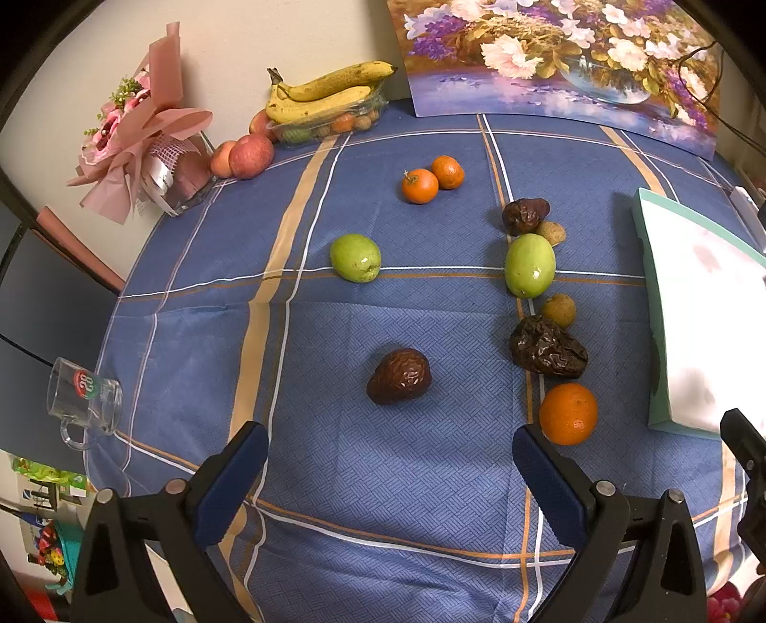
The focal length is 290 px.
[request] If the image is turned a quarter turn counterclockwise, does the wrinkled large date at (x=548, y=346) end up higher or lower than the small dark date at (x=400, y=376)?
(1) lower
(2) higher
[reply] 2
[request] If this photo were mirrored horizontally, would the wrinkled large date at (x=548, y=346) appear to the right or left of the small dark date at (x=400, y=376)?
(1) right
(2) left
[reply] 2
